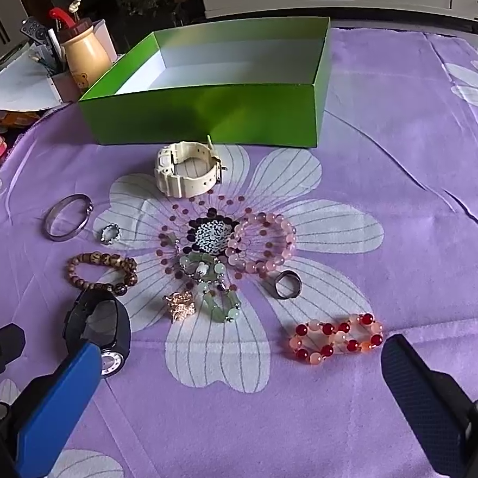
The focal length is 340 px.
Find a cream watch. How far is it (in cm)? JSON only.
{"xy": [174, 186], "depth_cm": 29.3}
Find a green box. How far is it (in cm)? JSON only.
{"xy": [240, 85], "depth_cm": 27.8}
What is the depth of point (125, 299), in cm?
26.2
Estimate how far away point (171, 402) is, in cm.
20.8
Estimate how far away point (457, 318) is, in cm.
20.1
